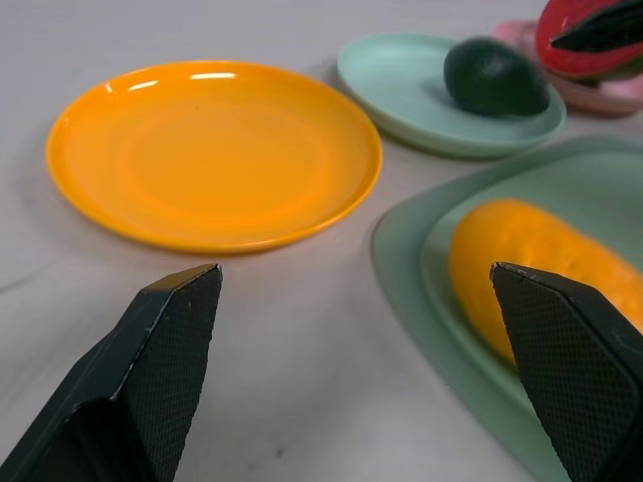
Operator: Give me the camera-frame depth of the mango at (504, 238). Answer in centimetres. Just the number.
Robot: 16.0
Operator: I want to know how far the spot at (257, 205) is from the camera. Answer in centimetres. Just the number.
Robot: 22.7
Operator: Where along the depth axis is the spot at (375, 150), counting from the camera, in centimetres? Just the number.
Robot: 25.5
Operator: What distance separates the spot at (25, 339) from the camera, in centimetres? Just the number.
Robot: 16.2
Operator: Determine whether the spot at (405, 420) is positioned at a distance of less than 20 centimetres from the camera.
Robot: yes
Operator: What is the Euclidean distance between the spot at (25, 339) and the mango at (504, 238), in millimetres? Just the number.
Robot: 202
